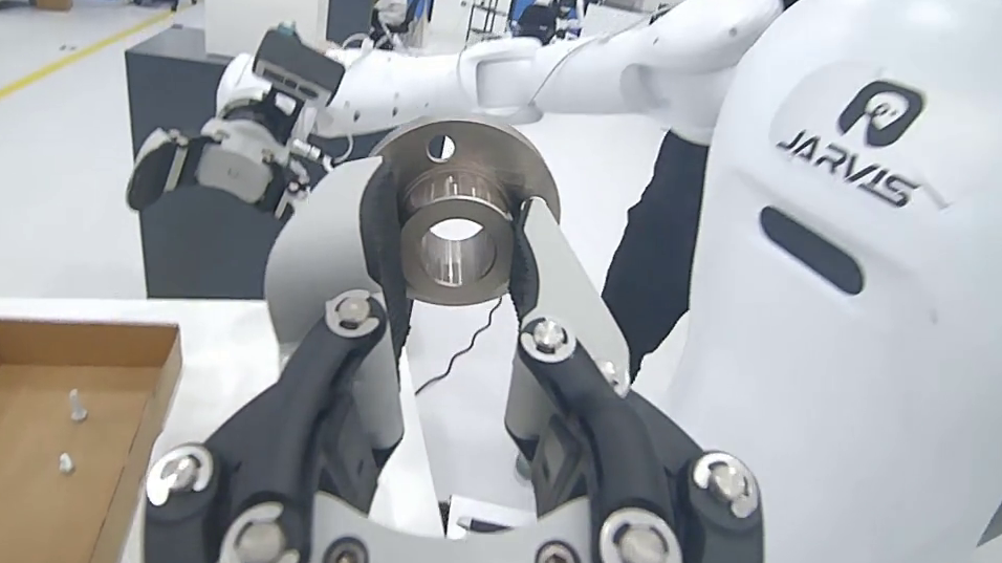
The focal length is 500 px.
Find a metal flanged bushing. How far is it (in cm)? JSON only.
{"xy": [465, 178], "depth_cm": 13.2}
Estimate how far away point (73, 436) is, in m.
0.506
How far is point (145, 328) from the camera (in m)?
0.582
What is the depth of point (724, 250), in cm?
32.4
